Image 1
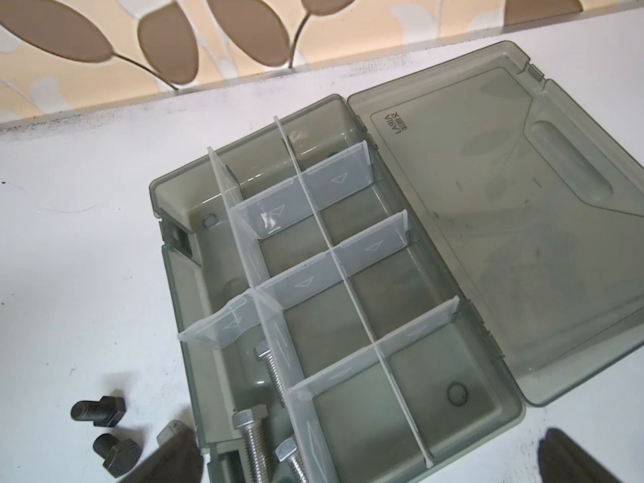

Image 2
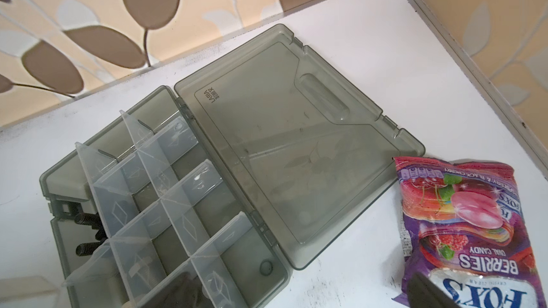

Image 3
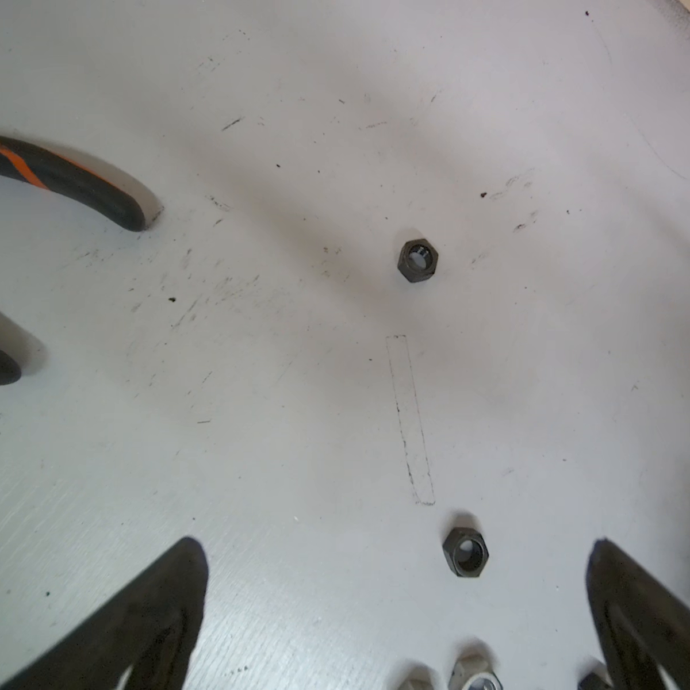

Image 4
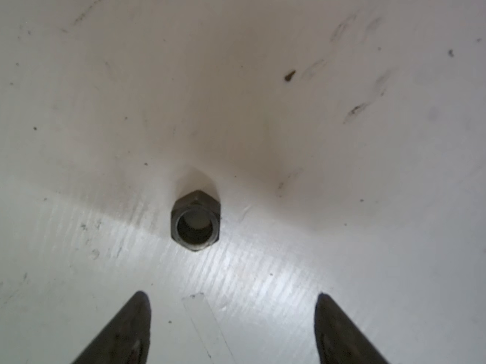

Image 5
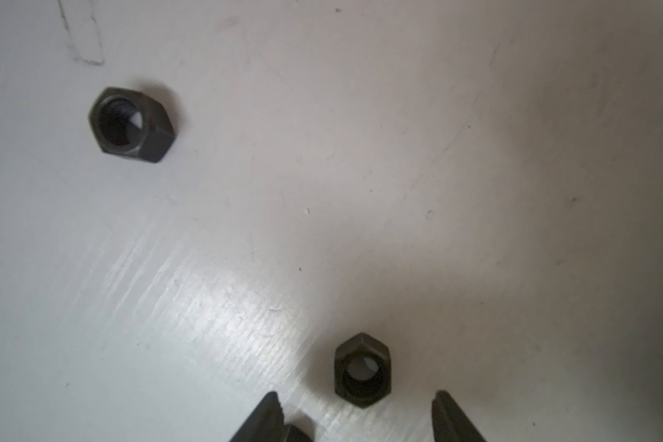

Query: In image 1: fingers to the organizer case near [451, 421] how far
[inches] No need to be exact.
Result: Looks like 7 inches.
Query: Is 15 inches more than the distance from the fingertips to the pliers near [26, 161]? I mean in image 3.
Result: yep
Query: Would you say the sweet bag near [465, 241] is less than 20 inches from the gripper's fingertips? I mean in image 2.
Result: yep
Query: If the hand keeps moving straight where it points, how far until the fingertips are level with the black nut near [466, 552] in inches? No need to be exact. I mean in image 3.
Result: Close to 3 inches.
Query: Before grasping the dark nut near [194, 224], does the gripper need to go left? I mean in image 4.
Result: yep
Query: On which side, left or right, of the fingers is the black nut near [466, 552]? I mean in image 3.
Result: Hmm, right.
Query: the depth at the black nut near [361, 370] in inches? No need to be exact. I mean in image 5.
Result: I'd say 4 inches.
